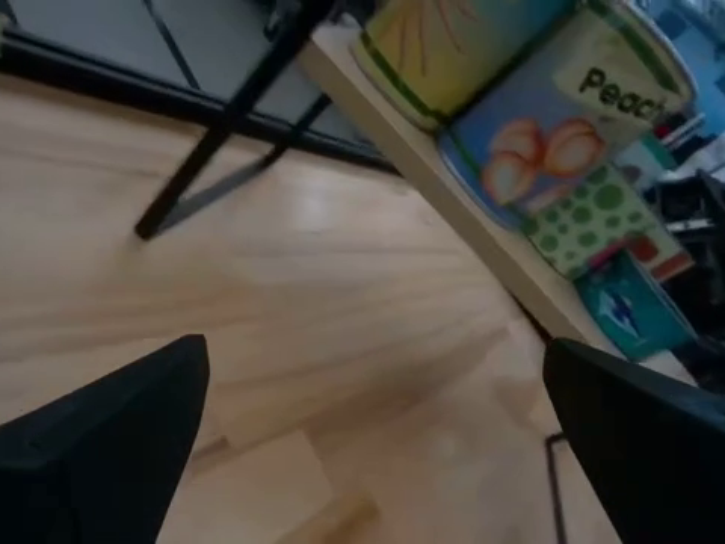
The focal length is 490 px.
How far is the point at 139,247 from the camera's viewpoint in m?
0.27

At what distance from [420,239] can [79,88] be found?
39.4 centimetres

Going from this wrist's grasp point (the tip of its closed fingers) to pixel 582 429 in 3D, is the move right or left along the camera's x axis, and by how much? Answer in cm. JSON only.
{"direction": "right", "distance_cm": 3.7}

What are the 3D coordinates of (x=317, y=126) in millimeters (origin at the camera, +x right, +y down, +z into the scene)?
(-50, -162, 541)

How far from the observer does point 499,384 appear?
0.51 metres

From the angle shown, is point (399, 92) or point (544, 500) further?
point (544, 500)

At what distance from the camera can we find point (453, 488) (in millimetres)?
347

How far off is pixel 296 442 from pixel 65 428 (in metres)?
0.22

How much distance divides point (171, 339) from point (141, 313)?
0.02 m

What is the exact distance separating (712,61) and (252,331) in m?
5.48

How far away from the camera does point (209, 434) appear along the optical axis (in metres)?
0.23

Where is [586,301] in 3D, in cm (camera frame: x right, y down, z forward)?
(12.9, 1.7, 28.8)

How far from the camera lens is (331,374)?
32.5cm

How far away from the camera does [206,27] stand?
2704 millimetres

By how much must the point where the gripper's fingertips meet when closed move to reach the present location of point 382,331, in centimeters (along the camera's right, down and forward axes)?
(1.1, 2.9, 29.6)

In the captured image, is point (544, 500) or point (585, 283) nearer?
point (585, 283)

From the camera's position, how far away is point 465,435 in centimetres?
40.0

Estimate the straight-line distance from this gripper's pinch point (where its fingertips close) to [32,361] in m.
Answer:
0.16

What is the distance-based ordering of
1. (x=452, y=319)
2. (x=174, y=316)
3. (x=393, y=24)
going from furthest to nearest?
(x=452, y=319), (x=174, y=316), (x=393, y=24)

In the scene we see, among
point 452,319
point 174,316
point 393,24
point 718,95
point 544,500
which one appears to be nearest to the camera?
point 393,24

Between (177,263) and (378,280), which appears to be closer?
(177,263)

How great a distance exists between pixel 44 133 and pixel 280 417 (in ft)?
0.69

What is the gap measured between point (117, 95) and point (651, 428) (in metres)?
0.36

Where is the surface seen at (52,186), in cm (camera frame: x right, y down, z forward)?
(-16.4, -4.5, 25.0)

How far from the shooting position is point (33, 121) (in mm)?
267

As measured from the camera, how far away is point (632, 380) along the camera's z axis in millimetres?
84

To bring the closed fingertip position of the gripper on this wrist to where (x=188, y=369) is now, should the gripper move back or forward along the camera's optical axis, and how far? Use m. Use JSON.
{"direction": "back", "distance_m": 0.018}
